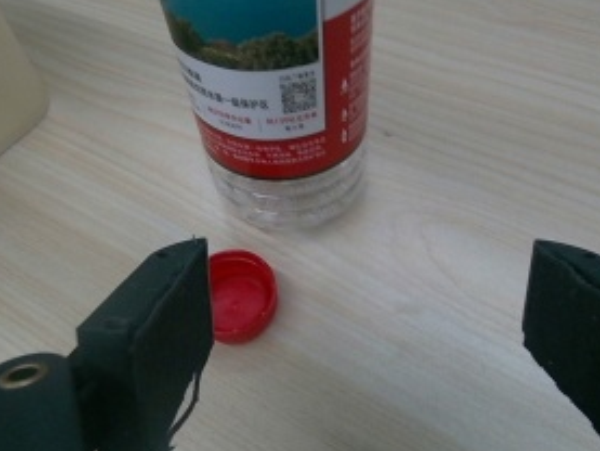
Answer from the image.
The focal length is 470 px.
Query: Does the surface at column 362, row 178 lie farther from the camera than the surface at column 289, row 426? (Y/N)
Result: Y
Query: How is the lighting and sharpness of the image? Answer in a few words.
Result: Rather dim and slightly soft.
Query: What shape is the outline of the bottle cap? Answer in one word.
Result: Round
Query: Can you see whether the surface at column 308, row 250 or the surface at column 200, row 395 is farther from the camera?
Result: surface at column 308, row 250
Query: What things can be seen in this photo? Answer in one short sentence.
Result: A clear plastic bottle with a red label, a red bottle cap, a pale object at the left edge and dark gripper fingers are on or above a light wood-grain table.
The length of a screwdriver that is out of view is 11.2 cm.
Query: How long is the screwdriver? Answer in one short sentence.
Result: The screwdriver is 11.2 cm long.
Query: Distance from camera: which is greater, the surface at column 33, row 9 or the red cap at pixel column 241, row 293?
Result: surface at column 33, row 9
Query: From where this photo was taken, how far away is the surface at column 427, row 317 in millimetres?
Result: 163
